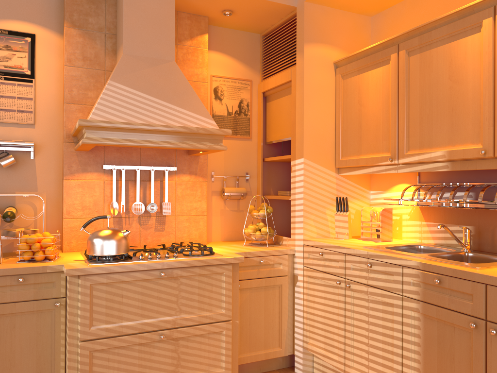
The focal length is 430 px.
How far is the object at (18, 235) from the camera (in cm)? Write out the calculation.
Edges: (0, 233), (34, 233)
True size: about 21.8 cm
Apparent size = 34 - 0 = 34 px
Distance = focal length * true size / apparent size = 430 * 21.8 / 34 = 275.7 cm
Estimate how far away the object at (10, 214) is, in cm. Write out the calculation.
Edges: (9, 206), (9, 222)
True size: about 9.9 cm
Apparent size = 222 - 206 = 16 px
Distance = focal length * true size / apparent size = 430 * 9.9 / 16 = 266.1 cm
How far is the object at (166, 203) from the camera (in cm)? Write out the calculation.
Edges: (165, 169), (166, 214)
True size: about 32.3 cm
Apparent size = sqrt((166 - 165)^2 + (214 - 169)^2) = 45 px
Distance = focal length * true size / apparent size = 430 * 32.3 / 45 = 308.6 cm
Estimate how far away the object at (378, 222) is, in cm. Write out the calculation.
Edges: (376, 207), (376, 241)
True size: about 23.5 cm
Apparent size = 241 - 207 = 34 px
Distance = focal length * true size / apparent size = 430 * 23.5 / 34 = 297.2 cm
